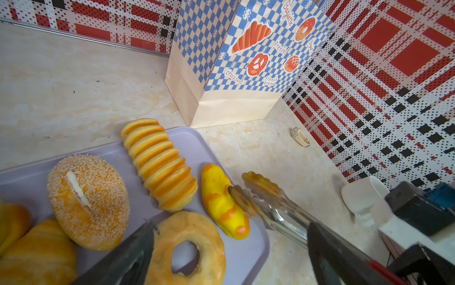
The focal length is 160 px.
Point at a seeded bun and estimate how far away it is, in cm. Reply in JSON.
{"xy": [89, 194], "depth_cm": 16.3}
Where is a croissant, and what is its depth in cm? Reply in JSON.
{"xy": [258, 32], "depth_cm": 24.9}
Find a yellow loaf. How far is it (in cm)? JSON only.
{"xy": [163, 171], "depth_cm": 22.7}
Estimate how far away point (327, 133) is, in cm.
64.8
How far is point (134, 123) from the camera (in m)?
0.242
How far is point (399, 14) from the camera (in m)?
0.469
